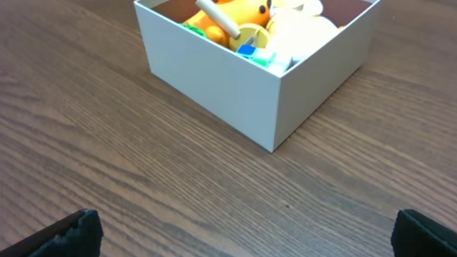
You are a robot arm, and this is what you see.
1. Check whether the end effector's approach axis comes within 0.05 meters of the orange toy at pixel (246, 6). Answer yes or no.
Yes.
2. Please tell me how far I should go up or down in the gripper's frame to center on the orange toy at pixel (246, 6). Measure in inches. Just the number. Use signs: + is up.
1.4
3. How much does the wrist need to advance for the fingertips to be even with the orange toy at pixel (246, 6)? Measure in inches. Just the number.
12.8
